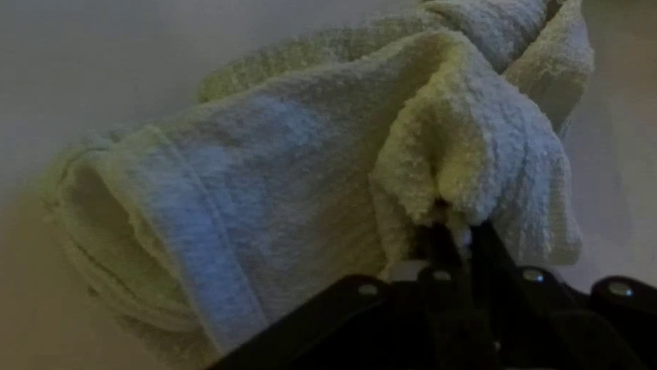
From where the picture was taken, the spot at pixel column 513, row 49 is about 17.1 cm away.
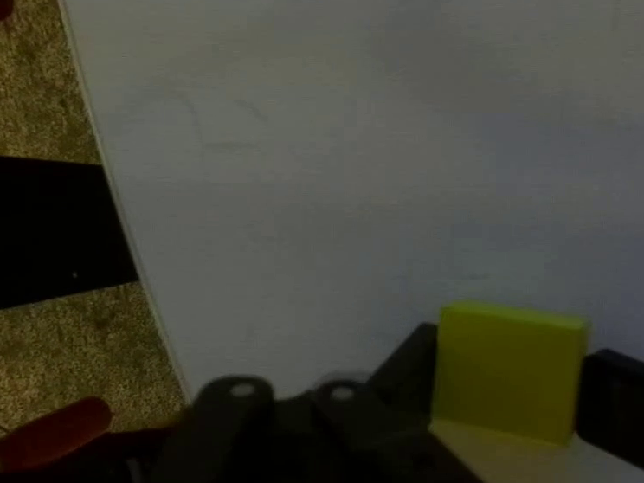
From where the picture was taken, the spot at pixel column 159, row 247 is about 18.0 cm away.
